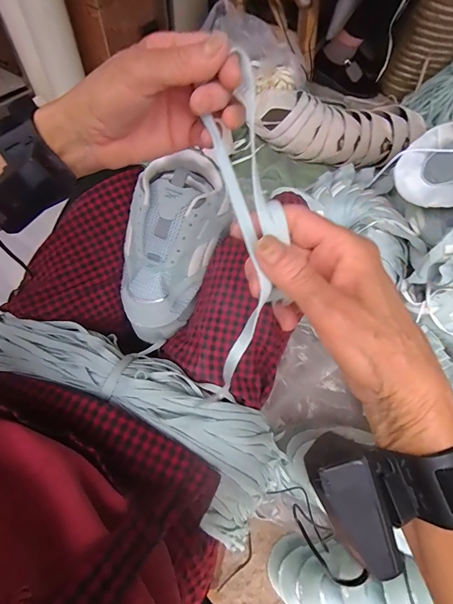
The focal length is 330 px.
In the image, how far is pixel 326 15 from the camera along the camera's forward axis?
99.5cm

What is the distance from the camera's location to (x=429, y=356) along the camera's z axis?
17.1cm

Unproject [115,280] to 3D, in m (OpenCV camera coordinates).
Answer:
(-0.146, -0.029, 0.438)

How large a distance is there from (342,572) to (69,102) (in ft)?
2.26

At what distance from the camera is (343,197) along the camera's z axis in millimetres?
775

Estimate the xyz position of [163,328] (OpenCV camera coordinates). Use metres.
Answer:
(-0.079, 0.033, 0.422)

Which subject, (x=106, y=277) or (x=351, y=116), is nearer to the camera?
(x=106, y=277)

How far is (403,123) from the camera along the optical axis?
85.1 cm

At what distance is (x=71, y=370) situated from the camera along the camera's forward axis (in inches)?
13.69

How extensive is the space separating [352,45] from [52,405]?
126.9cm

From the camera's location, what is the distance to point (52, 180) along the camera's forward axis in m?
0.21

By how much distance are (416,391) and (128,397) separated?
0.849ft

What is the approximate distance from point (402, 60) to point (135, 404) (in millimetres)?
1235

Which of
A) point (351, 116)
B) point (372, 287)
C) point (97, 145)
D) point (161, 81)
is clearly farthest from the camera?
point (351, 116)

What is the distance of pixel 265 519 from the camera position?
657 mm

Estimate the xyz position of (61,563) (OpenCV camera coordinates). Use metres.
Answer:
(-0.094, 0.149, 0.195)

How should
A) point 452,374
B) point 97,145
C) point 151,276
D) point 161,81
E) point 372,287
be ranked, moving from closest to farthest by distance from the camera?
point 372,287 < point 161,81 < point 97,145 < point 151,276 < point 452,374

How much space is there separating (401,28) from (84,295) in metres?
1.18

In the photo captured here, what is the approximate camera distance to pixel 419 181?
0.65 metres

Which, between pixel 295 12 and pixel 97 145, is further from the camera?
pixel 295 12

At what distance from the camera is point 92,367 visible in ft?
1.14

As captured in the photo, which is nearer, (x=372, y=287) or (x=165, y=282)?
(x=372, y=287)

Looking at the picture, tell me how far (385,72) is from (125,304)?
45.69 inches
